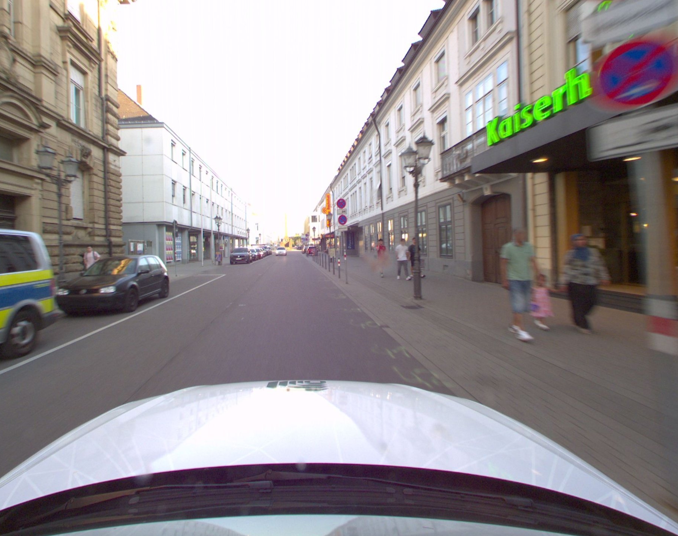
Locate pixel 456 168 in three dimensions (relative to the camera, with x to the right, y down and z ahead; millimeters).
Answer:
(4262, -3705, 13943)

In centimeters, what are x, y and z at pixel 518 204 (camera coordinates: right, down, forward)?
(546, -199, 1194)

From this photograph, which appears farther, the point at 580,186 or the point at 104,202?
the point at 104,202

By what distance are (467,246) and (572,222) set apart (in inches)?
204

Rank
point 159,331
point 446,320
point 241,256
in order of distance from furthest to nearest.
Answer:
point 241,256 → point 446,320 → point 159,331

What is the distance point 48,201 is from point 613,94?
18.0 metres

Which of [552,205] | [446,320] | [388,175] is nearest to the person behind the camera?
[446,320]

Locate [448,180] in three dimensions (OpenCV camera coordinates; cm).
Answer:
(426, -345, 1488)

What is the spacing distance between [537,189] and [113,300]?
11694 millimetres

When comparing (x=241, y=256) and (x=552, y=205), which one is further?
(x=241, y=256)

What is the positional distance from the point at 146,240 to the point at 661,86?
3057cm

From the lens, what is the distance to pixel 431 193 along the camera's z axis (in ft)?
60.8

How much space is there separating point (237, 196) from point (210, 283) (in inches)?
2168

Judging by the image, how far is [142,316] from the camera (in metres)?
8.01

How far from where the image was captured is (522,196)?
11.5 m

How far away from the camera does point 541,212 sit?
1091 centimetres

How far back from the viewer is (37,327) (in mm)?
5243

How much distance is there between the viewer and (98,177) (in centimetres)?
1787

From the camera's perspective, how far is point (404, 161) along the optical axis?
1103cm

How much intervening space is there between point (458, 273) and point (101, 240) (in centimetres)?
1818

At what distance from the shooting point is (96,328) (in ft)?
22.4

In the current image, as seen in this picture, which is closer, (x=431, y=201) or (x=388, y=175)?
(x=431, y=201)

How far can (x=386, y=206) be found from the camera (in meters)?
27.2
